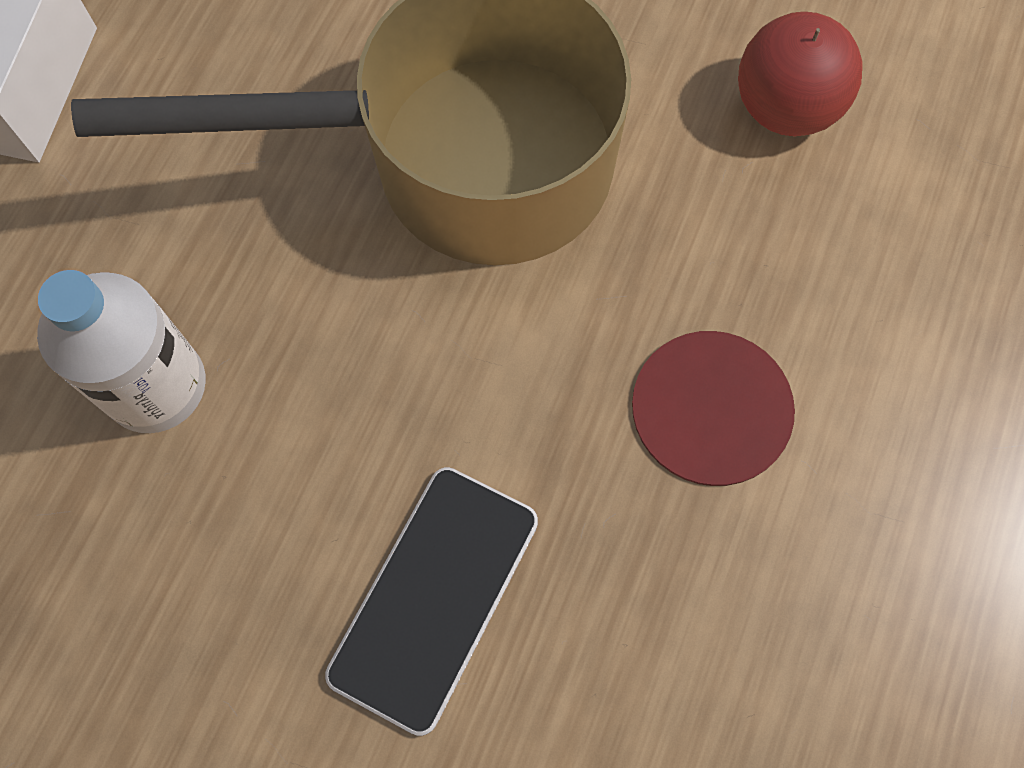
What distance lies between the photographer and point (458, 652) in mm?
629

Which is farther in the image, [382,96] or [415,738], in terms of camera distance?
[382,96]

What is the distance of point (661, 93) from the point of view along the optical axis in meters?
0.764

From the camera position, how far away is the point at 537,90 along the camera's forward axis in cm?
76.0

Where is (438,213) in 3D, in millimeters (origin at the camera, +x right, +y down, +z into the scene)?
(-46, -107, 664)

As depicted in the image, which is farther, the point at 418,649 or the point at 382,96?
the point at 382,96

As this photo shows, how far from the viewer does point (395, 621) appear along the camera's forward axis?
63.5cm

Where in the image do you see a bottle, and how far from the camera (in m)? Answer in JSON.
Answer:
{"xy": [119, 349], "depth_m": 0.584}

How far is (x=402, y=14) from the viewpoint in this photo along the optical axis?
26.97 inches

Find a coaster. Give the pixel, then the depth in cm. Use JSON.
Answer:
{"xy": [713, 408], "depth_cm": 68.2}

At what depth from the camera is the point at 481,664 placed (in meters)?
0.634

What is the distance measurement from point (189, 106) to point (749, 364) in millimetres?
383

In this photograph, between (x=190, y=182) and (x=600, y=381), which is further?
(x=190, y=182)

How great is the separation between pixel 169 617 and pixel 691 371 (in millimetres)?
360

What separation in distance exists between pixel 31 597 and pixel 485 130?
42.6 centimetres

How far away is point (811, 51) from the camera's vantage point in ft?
2.251

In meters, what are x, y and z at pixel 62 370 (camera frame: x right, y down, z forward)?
(-0.249, -0.007, 0.588)

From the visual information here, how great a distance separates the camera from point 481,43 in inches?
29.55

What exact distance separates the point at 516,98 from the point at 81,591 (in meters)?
0.439
